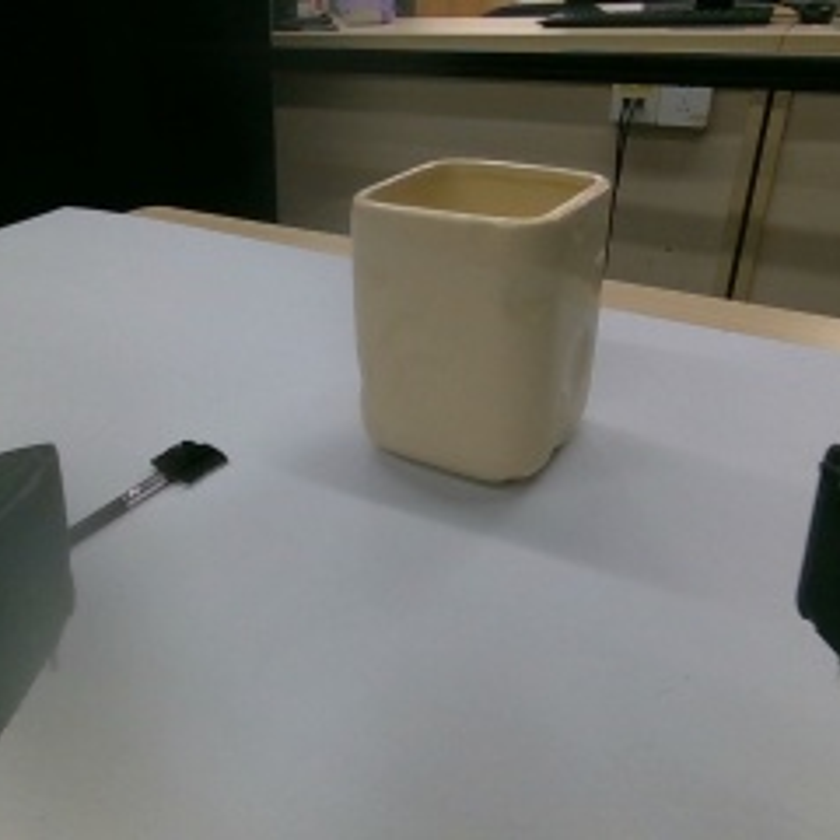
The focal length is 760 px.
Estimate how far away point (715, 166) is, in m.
1.393
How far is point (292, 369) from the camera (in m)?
0.408
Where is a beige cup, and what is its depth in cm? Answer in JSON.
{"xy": [477, 232], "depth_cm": 25.4}
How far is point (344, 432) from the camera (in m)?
0.350
